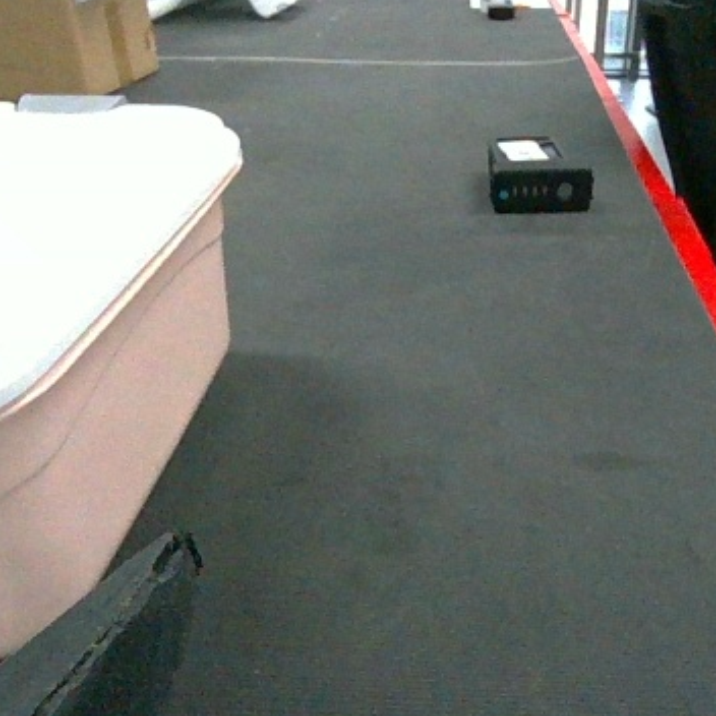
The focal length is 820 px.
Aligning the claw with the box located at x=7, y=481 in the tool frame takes 16.6 cm to the left and 10.6 cm down.
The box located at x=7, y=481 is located 24.8 cm from the end effector's fingertips.
